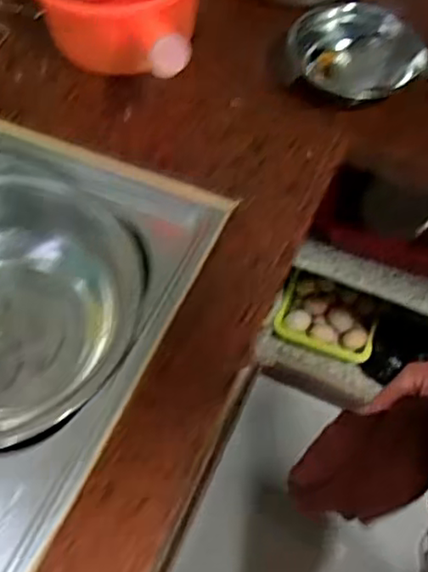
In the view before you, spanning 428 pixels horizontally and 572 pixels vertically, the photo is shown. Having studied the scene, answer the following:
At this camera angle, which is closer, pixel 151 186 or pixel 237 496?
pixel 151 186

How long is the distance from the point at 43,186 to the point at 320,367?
2.793 feet

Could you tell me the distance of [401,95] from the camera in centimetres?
71.8

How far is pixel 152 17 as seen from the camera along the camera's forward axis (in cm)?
69.4

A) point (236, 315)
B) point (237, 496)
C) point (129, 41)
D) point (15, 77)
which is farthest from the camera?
point (237, 496)

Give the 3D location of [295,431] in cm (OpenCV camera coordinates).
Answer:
(17.1, 31.0, 141.6)

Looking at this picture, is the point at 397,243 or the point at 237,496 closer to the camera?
the point at 397,243

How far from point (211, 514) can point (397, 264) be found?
0.634m

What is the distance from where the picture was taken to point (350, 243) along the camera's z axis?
41.65 inches

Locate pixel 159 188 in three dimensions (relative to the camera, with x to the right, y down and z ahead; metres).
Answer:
(-0.062, -0.110, 0.714)

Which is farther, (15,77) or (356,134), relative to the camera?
(15,77)

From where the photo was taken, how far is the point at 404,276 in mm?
1083

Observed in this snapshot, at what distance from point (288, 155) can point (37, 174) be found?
294 millimetres

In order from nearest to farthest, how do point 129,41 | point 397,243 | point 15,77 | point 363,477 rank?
point 363,477
point 129,41
point 15,77
point 397,243

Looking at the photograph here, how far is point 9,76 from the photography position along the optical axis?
0.817 m

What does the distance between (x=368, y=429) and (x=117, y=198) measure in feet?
1.299

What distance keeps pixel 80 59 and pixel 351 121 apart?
338 millimetres

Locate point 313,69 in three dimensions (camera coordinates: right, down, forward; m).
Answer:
(0.117, -0.255, 0.757)

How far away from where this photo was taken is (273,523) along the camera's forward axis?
136.9 cm

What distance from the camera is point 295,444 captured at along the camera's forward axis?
1.409m

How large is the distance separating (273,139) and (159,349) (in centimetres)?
28.4

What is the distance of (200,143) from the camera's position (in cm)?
71.8

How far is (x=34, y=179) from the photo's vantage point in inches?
29.29
